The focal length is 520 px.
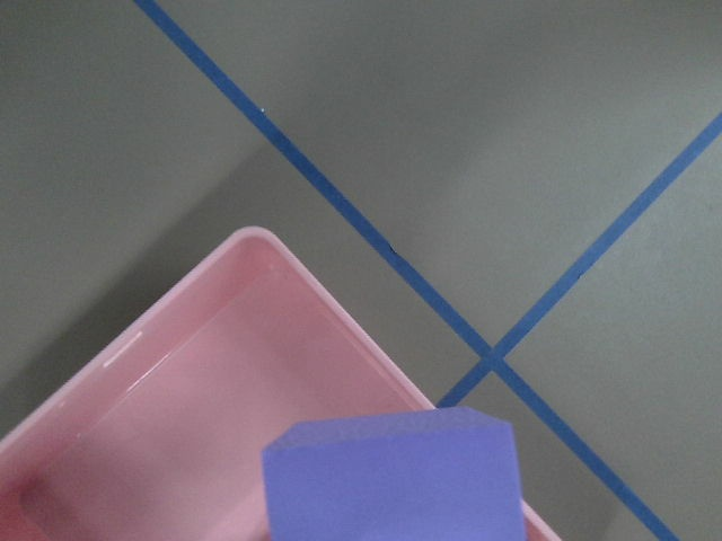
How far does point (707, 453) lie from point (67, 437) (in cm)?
41.1

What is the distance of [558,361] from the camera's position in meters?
0.350

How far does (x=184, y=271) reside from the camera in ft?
1.113

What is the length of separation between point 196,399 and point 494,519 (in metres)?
0.245

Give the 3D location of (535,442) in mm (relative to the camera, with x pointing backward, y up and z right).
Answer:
(-346, -112, 115)

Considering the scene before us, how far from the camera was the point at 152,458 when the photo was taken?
1.084 feet

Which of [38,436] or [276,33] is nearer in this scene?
[38,436]

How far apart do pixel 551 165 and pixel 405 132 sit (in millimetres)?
101

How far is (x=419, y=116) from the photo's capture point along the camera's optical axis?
35.3cm

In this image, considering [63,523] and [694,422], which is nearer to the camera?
[63,523]

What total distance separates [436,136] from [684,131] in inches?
6.85

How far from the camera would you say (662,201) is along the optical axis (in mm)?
358

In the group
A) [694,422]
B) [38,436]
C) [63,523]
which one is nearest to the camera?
[38,436]

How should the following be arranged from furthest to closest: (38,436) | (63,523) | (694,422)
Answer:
(694,422) > (63,523) > (38,436)

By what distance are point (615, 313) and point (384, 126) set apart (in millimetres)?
200

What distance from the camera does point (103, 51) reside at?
344 mm

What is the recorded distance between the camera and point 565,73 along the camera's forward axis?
0.359 m

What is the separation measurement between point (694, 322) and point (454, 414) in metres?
0.283

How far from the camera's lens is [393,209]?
34.8 centimetres

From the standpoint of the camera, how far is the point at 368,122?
13.80 inches

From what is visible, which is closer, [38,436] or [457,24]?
[38,436]

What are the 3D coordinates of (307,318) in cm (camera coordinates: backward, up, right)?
(-33.9, -3.0, -3.5)

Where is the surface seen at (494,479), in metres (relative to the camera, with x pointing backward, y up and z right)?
(-0.132, -0.052, 0.034)
